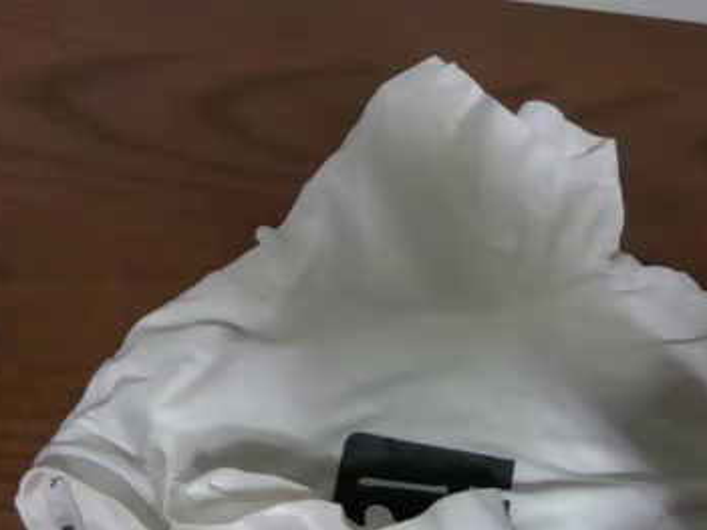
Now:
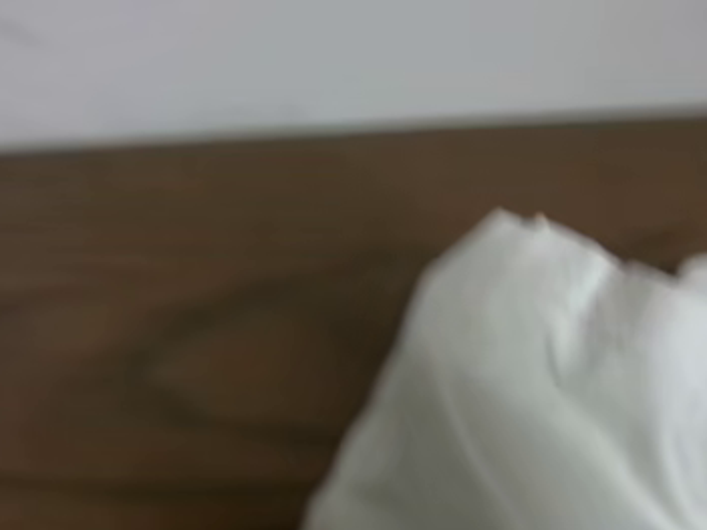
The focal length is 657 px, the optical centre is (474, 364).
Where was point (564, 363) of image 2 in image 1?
[448, 141]
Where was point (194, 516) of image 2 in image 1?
[246, 182]
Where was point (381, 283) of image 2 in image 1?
[358, 84]
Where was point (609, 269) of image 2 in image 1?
[480, 98]
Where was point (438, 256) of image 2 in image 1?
[393, 74]
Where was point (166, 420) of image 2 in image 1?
[234, 134]
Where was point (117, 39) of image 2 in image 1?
out of view
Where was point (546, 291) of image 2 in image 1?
[445, 102]
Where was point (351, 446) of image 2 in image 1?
[327, 160]
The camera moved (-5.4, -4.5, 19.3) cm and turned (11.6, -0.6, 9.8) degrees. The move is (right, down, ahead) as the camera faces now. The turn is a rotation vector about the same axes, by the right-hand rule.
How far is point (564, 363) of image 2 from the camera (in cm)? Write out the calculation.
Same point in image 1: (448, 141)
Lens distortion: small
Corrected for the turn = (448, 141) rotated by (-11.6, 0.6, -9.8) degrees = (431, 288)
Disparity in x = 431 - 564 = -133 px
Pixels from centre = 431 - 474 = -43 px
Depth = (focal length · move right - pixels from centre · move ahead) / disparity = (657 · (-5.4) - (-43) · 19.3) / (-133) = (-3547.8 - (-829.9)) / (-133) = -2717.9 / (-133) = 20.4 cm
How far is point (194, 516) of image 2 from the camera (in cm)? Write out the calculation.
Same point in image 1: (246, 182)
Lens distortion: small
Corrected for the turn = (246, 182) rotated by (-11.6, 0.6, -9.8) degrees = (244, 358)
Disparity in y = 358 - 516 = -158 px
Pixels from centre = 358 - 364 = -6 px
Depth = (focal length · move down - pixels from centre · move ahead) / disparity = (657 · (-4.5) - (-6) · 19.3) / (-158) = (-2956.5 - (-115.8)) / (-158) = -2840.7 / (-158) = 18.0 cm
